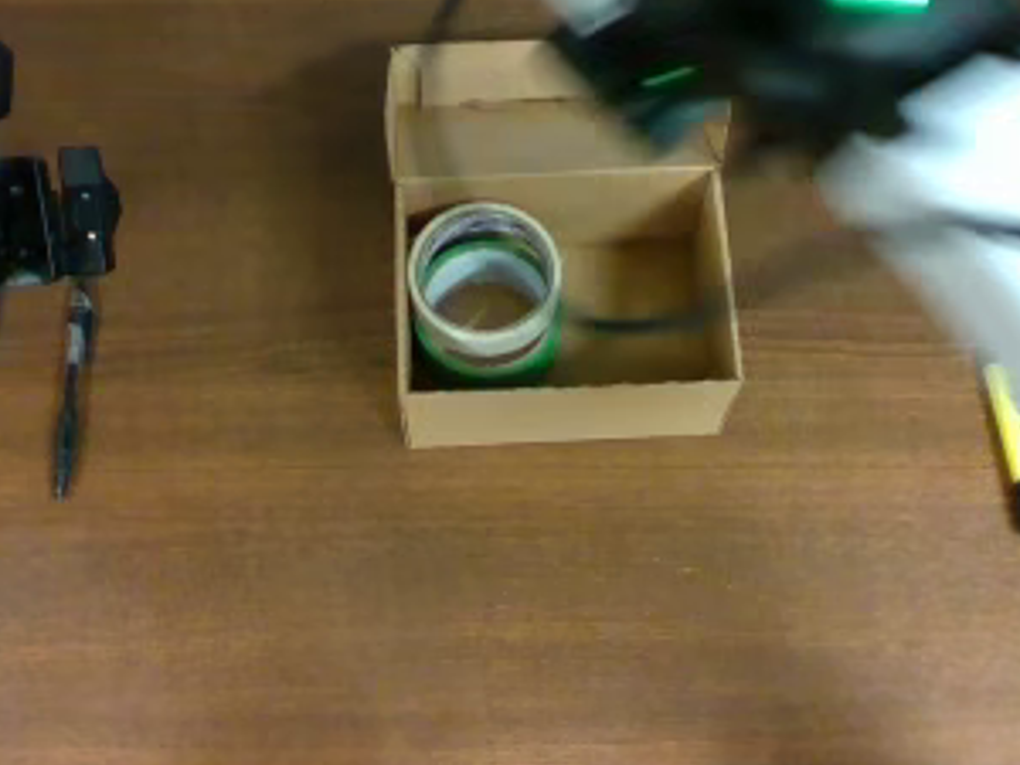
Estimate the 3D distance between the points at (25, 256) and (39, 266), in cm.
0.9
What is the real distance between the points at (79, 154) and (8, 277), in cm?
7.2
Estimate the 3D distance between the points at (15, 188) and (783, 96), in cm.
44.9
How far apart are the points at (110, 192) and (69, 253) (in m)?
0.065
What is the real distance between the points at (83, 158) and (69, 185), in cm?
1.6
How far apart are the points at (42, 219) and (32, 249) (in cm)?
1.7
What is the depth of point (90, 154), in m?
0.797
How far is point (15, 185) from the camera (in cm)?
77.7
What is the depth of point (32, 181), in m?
0.775
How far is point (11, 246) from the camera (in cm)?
78.2
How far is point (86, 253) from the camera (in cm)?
79.8
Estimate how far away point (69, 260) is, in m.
0.800
